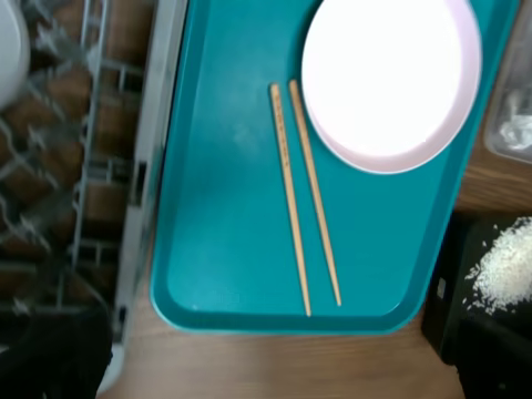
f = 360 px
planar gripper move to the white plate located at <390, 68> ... Right 10.0 centimetres, then up 3.6 centimetres.
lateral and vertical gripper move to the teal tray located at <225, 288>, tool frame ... Left 5.8 centimetres, then down 16.2 centimetres.
